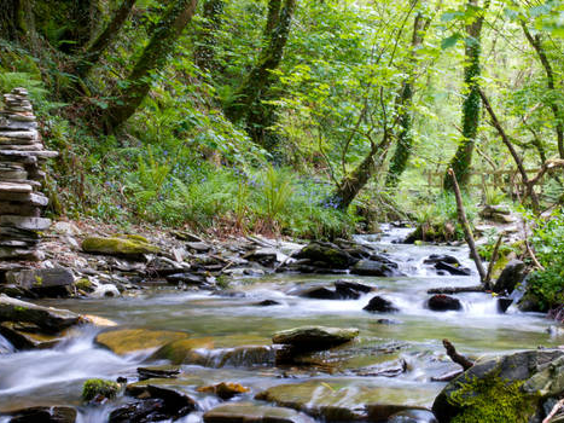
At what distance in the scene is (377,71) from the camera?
33.5 ft

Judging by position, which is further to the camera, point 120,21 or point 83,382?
point 120,21

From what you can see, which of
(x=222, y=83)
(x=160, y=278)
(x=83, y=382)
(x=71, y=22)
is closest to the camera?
(x=83, y=382)

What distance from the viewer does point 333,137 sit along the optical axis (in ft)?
52.8

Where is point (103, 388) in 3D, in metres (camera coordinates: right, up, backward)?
(-1.01, -1.00, -2.86)

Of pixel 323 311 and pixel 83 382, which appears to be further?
pixel 323 311

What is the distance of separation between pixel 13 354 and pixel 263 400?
6.58ft

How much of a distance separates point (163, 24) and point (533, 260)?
304 inches

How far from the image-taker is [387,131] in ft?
35.3

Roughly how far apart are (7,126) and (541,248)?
5.96 meters

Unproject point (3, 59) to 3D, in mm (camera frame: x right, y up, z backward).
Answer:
(-4903, 2665, -8773)

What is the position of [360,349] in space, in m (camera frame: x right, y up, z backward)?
(0.57, -1.00, -3.77)

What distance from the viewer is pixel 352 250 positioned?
10.1 metres

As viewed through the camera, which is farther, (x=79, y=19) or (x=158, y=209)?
(x=79, y=19)

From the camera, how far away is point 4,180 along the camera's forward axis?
17.1 ft

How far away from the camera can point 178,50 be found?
1080 cm

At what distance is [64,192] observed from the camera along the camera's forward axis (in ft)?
26.1

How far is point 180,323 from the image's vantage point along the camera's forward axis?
467 centimetres

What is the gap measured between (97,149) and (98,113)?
109 centimetres

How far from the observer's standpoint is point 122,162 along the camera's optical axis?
33.6 ft

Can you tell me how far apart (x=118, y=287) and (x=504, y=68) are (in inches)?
954

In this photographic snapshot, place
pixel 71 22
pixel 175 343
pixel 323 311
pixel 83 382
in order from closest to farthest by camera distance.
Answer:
pixel 83 382, pixel 175 343, pixel 323 311, pixel 71 22

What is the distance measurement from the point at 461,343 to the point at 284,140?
40.6 ft
